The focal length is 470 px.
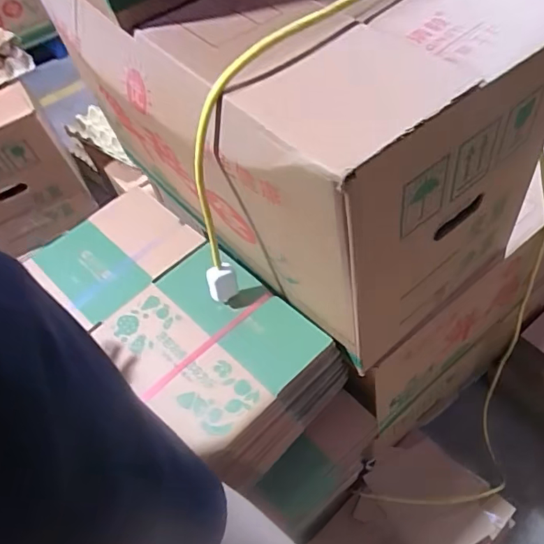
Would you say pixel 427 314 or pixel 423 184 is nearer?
pixel 423 184

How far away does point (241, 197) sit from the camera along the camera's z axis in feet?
1.618

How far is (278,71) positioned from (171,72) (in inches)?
4.12

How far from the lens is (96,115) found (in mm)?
1413

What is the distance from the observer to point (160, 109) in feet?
1.754

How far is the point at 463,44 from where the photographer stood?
1.401ft

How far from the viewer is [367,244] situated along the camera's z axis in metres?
0.425

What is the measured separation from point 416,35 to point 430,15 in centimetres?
2.8

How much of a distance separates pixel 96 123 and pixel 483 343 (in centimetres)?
112.9

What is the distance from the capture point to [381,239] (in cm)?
42.7

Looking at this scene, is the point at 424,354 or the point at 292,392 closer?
the point at 292,392

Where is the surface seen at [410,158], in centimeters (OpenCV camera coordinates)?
(11.0, -8.5, 37.5)

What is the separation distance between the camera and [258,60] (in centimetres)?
44.6

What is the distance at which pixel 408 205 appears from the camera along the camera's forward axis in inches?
16.28

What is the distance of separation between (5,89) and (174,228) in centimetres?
80.5

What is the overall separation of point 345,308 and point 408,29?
0.263m

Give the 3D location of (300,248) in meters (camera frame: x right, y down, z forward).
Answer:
(0.033, -0.020, 0.489)

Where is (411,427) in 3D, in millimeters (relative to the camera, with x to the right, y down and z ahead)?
(311, 343, 968)

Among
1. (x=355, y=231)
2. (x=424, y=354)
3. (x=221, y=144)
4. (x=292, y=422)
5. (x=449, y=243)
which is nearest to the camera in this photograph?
(x=355, y=231)

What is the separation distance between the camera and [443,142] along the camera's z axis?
39.4cm

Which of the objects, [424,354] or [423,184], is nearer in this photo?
[423,184]

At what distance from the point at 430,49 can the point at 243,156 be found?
18.7cm

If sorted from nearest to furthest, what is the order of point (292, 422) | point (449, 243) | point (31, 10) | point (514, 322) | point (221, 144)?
point (221, 144)
point (449, 243)
point (292, 422)
point (514, 322)
point (31, 10)
